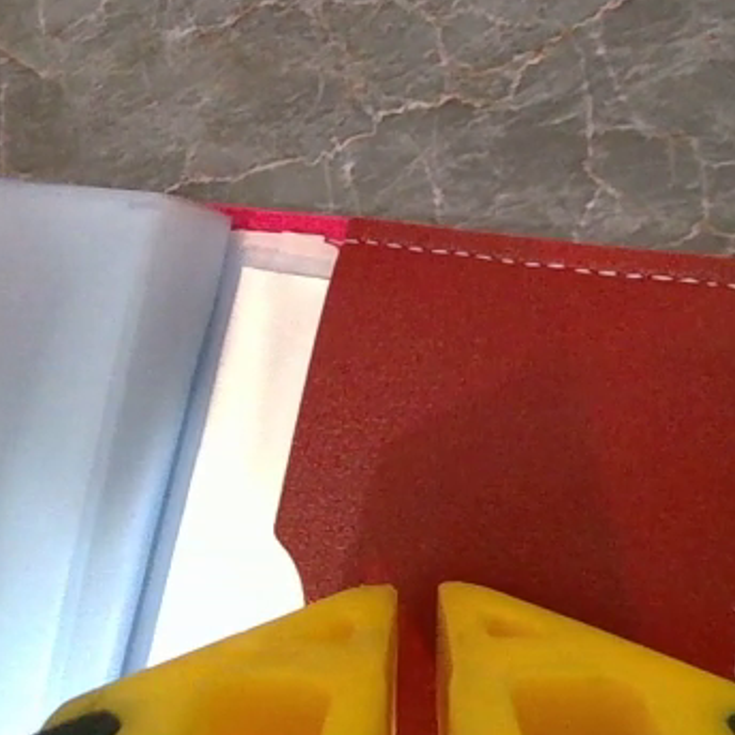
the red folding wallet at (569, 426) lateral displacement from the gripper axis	1.6 centimeters to the right.
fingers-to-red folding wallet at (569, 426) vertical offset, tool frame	2.1 centimeters up.
